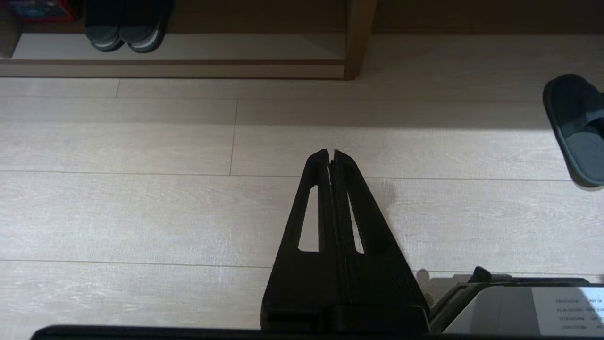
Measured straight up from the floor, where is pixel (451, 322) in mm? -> 242
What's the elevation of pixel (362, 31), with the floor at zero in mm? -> 158
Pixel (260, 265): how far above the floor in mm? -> 0
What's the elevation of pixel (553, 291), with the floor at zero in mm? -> 248
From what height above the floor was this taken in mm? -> 662
